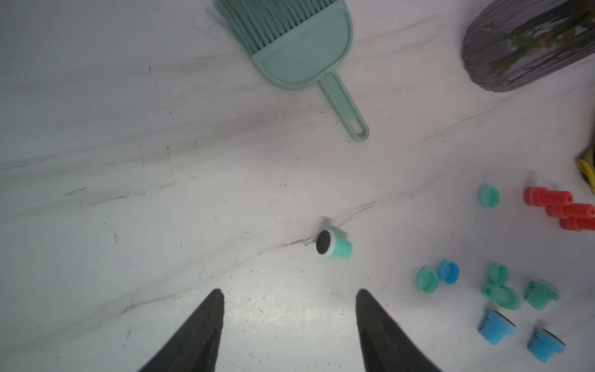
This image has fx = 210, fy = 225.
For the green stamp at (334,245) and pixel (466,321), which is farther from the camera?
Pixel (466,321).
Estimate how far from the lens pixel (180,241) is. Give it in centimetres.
20.0cm.
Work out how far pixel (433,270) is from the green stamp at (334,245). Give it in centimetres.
It comes to 15.7cm.
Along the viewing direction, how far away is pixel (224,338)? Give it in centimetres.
20.9cm.
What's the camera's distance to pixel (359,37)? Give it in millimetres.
Roughly 240mm from the viewpoint.
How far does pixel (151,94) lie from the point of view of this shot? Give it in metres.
Pixel (151,94) sits about 0.193m away.
